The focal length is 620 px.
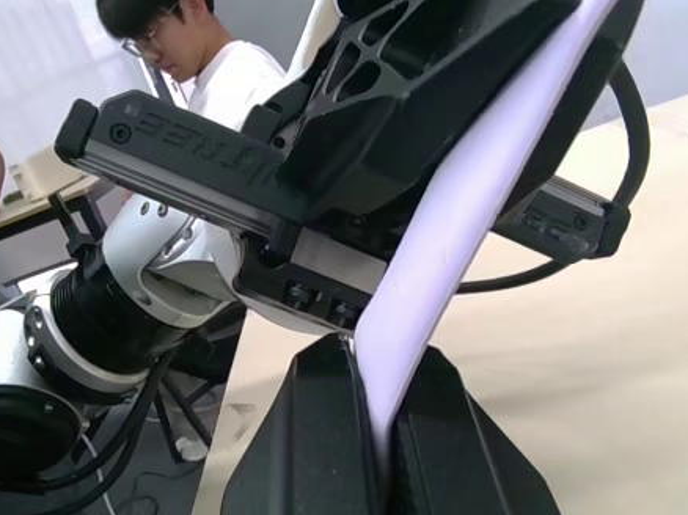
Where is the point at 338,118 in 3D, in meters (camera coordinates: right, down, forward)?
(-0.001, -0.019, 0.087)

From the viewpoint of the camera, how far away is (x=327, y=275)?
4.94 inches

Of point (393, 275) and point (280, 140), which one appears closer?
point (393, 275)

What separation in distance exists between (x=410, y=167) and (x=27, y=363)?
26.2cm

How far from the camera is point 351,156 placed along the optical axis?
86mm

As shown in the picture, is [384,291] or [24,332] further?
[24,332]

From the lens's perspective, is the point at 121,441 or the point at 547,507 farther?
the point at 121,441

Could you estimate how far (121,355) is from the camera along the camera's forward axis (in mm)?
273

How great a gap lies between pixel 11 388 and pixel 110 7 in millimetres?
957

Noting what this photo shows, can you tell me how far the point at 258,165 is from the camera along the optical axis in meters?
0.12

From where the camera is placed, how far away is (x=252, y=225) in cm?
12.1

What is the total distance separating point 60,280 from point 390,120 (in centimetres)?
25.5

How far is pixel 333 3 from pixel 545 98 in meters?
0.09

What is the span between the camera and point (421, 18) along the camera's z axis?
0.08 metres

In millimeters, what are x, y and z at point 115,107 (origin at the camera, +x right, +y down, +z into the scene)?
(-44, -29, 118)

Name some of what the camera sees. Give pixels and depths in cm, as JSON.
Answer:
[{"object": "strap", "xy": [484, 178], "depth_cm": 7.0}]

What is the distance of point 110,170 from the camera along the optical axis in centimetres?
11.9

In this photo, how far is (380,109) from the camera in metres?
0.08
